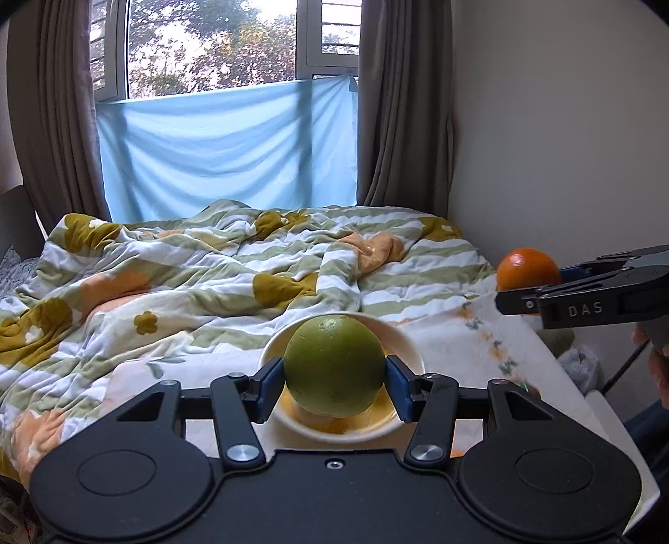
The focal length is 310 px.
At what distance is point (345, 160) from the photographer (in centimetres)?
144.2

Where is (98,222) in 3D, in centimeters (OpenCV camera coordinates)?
(-80.8, -23.8, 82.3)

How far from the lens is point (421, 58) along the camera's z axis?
40.10 inches

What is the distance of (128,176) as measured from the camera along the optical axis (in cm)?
119.7

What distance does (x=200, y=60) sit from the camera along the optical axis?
40.03 inches

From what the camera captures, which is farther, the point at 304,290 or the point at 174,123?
the point at 174,123

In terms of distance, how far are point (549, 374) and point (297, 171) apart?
4.459 feet

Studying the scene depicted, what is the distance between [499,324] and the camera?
44.3 cm

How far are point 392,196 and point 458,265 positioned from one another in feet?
2.100

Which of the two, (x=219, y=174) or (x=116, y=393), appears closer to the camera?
(x=116, y=393)

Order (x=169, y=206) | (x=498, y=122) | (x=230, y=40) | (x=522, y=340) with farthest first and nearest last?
(x=169, y=206), (x=230, y=40), (x=498, y=122), (x=522, y=340)

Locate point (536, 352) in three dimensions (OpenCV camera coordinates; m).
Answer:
(0.296, 0.088, 0.381)

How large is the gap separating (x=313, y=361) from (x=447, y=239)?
1.052 m

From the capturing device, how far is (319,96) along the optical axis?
4.031 feet

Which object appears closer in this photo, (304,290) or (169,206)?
(304,290)

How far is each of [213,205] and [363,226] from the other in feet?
2.082

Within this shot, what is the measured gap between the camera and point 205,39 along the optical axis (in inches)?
37.83

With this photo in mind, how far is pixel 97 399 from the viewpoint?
0.489 meters

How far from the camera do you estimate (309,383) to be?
0.418ft

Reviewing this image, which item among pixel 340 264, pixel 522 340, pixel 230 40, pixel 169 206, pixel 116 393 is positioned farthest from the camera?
pixel 169 206

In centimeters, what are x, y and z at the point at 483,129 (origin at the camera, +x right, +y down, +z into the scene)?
(58.3, -63.3, 99.4)

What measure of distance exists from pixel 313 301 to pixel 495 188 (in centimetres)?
84.2

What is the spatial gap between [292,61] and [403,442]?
150.0cm
